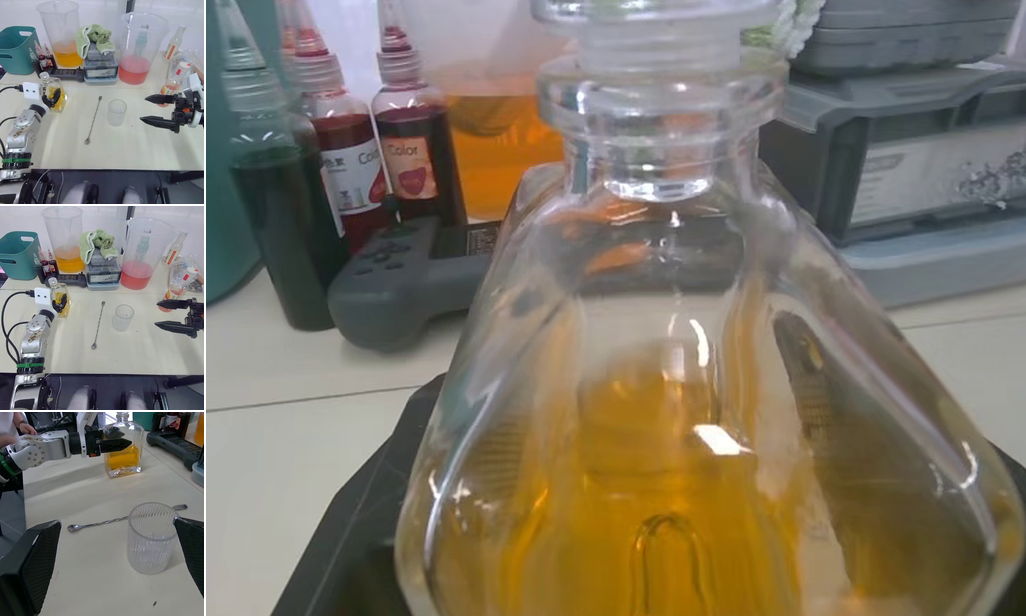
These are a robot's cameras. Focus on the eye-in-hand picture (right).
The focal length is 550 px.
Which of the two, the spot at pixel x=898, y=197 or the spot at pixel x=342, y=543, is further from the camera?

The spot at pixel x=898, y=197.

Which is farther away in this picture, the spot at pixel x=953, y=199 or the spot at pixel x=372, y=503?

The spot at pixel x=953, y=199.

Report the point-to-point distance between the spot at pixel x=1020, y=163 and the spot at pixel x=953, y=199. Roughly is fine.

4 centimetres.

